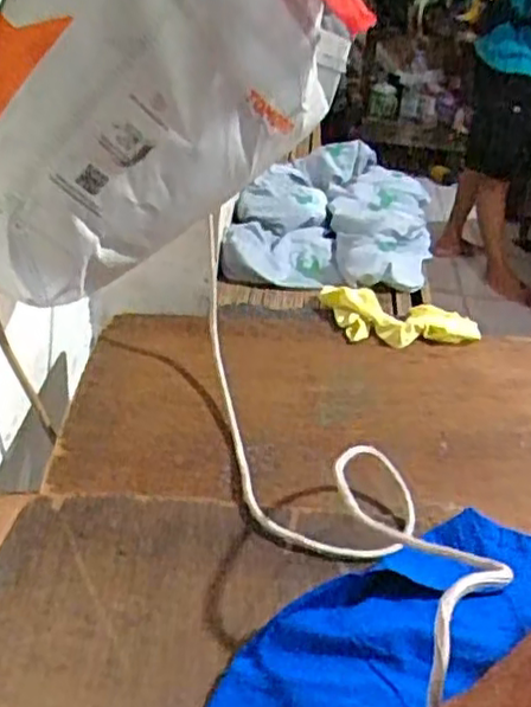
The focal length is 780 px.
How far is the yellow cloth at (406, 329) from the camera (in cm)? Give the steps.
Opposite edges: (323, 308), (478, 327)
True size ≈ 19.8 cm
Apparent size = √((478 − 323)² + (327 − 308)²) = 156 px
Distance from the camera = focal length × true size ÷ apparent size = 780 × 19.8 ÷ 156 = 99.0 cm
